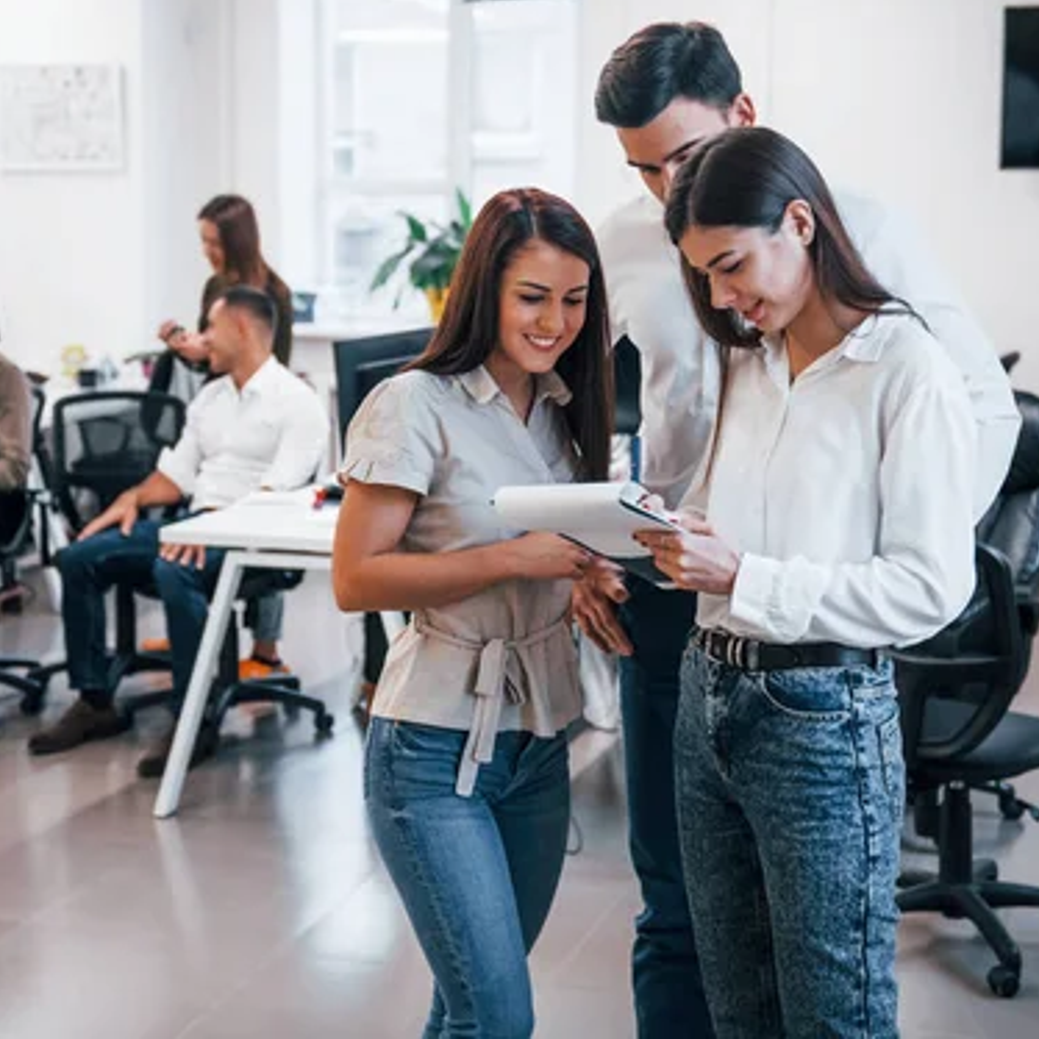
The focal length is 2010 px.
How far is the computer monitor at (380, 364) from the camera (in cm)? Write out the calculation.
Edge pixels: (432, 328), (337, 436)
Physical size ≈ 37.7 cm
Apparent size = √((432 - 337)² + (436 - 328)²) = 144 px
Depth = focal length × physical size / apparent size = 2010 × 37.7 / 144 = 526.2 cm
